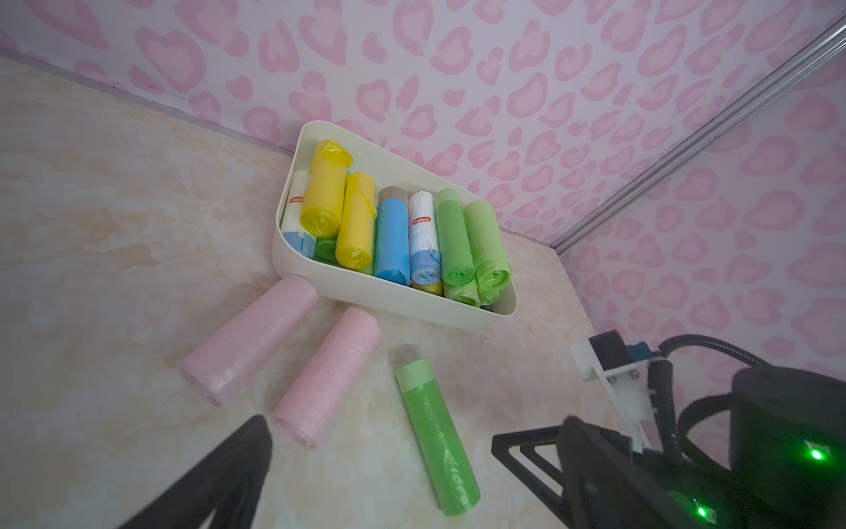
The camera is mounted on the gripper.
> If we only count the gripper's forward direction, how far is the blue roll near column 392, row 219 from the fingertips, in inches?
12.8
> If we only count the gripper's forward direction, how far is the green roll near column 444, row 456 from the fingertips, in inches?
5.1
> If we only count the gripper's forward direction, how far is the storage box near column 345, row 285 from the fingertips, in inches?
9.2
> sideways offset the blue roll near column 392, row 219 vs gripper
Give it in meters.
0.029 left
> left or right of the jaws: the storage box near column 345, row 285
left
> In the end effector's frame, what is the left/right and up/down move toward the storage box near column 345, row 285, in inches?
3.1 left and 3.5 down
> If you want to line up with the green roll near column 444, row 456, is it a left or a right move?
right
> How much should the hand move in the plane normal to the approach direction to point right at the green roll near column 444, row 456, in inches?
1.3 right and 8.7 down
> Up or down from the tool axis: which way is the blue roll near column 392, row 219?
down
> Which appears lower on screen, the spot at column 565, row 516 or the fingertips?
the spot at column 565, row 516
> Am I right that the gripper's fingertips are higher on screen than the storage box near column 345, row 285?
no
